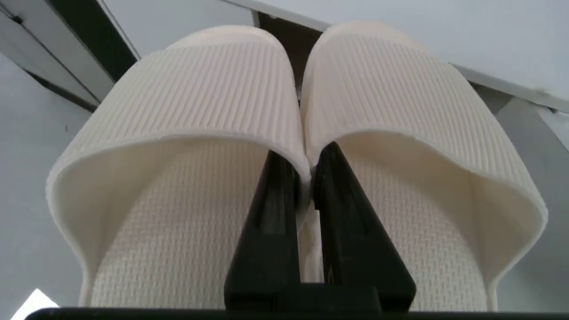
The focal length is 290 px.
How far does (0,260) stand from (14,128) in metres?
0.557

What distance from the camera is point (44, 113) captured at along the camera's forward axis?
1.231 m

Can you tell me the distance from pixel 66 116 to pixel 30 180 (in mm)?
299

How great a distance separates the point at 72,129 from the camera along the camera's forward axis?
1.189 metres

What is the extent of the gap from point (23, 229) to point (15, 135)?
43.3 cm

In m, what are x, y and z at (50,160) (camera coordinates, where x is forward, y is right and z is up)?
(1.128, -0.920, -0.008)

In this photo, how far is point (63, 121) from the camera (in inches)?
47.76

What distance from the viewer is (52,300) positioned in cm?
90.4

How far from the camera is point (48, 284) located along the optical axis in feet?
3.036

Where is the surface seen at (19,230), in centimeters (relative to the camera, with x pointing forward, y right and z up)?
(100.2, -92.6, -25.4)

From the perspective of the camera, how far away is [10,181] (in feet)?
3.560

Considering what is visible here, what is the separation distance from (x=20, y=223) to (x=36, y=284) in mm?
240

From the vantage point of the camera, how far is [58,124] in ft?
3.960

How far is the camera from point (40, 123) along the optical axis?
1211mm

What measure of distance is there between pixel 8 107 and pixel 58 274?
2.672ft

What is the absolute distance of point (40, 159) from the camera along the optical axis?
3.711 feet

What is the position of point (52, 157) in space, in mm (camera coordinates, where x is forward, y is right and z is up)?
(1133, -917, 3)

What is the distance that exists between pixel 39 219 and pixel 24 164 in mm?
258
